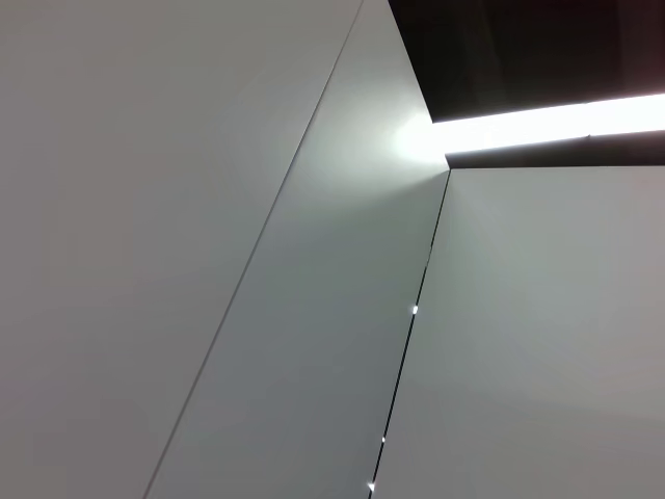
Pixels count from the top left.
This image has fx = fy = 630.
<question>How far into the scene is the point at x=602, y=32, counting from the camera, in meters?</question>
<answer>2.390m.</answer>
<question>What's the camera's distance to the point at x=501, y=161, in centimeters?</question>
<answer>312.9cm.</answer>
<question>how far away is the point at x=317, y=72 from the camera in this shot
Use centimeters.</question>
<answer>75.4cm.</answer>
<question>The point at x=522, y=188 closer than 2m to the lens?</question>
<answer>Yes.</answer>
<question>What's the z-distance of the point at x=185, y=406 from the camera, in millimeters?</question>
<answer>547mm.</answer>
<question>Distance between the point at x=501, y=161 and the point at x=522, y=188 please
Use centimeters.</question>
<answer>208.7cm.</answer>
